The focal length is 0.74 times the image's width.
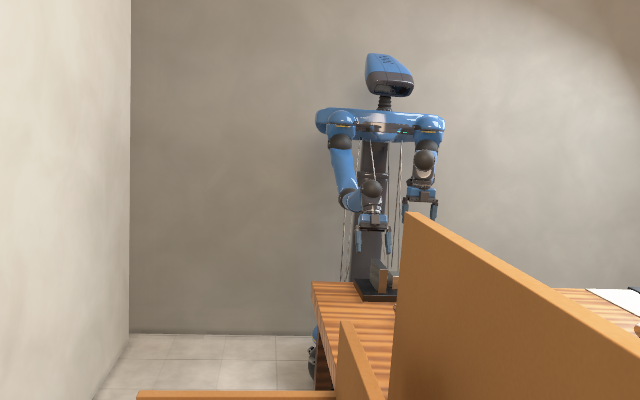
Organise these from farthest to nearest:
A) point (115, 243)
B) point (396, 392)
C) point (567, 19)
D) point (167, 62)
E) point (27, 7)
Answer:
point (567, 19) → point (167, 62) → point (115, 243) → point (27, 7) → point (396, 392)

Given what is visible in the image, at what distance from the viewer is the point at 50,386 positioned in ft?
5.702

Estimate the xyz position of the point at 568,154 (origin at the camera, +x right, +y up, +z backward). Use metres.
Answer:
(1.565, 0.287, -3.011)

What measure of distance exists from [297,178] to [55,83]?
1.451 m

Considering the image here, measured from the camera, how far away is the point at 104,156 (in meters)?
2.198

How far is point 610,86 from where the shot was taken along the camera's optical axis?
2.973 m

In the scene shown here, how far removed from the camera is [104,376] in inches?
92.67

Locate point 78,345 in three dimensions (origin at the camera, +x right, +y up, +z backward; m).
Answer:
(-1.006, -0.606, -1.991)

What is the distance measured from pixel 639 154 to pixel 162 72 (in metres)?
2.984

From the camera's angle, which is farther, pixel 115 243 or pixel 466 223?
pixel 466 223

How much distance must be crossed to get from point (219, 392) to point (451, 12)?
259.2cm

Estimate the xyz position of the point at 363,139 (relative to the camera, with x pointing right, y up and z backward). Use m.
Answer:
(0.225, 0.314, -2.478)

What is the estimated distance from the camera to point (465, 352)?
62.8 centimetres

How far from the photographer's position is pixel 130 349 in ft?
8.805

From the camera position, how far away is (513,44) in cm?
286.7

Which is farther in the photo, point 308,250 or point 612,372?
point 308,250

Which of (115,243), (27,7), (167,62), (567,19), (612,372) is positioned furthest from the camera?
(567,19)

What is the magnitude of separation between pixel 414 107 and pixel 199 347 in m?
1.891

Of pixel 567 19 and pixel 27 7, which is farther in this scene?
pixel 567 19

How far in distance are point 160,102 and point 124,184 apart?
1.692 ft

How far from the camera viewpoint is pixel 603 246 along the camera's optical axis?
3.134 m

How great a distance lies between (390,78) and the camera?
87.28 inches

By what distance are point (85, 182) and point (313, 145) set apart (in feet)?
4.219
